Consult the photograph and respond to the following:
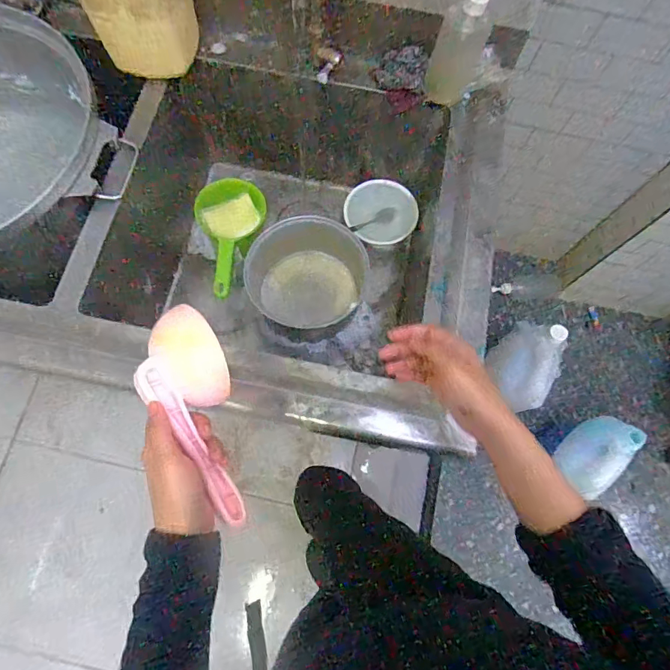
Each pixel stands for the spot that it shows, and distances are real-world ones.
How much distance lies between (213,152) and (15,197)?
38.8cm

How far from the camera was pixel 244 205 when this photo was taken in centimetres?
89.4

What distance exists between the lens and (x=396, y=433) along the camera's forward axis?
589 millimetres

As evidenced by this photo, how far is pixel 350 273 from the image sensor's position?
0.900 meters

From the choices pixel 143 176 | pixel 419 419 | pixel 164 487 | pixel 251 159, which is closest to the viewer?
pixel 164 487

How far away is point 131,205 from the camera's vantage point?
851 mm

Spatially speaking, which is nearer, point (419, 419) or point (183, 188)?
point (419, 419)

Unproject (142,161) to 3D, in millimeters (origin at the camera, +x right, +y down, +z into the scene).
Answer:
(-362, -327, 852)

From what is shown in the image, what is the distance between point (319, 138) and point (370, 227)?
0.205 m

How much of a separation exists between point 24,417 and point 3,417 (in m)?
0.024

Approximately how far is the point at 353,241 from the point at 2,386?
607mm

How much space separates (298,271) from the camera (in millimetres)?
890

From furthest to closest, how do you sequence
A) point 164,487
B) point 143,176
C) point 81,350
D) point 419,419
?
point 143,176 > point 81,350 > point 419,419 > point 164,487

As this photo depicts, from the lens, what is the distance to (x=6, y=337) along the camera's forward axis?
59.6 centimetres

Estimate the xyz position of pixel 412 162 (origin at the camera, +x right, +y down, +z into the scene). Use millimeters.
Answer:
(148, -331, 870)

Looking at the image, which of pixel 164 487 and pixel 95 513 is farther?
pixel 95 513

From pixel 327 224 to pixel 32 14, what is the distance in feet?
2.079

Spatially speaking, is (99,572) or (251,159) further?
(251,159)

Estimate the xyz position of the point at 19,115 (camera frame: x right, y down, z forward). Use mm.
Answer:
(-596, -415, 857)

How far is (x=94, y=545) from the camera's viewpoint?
630mm

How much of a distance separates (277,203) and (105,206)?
0.399 m

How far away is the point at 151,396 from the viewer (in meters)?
0.379

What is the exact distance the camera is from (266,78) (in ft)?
2.776
